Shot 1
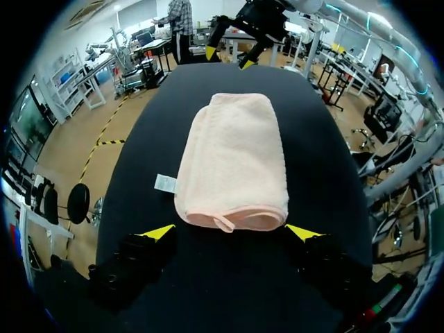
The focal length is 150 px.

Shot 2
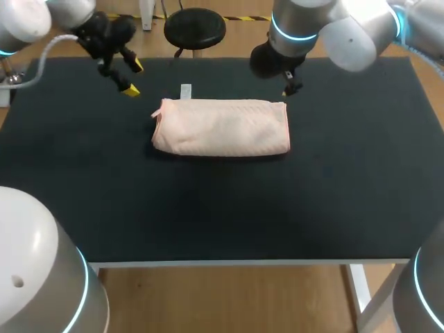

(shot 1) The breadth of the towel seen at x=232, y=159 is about 0.21 m.
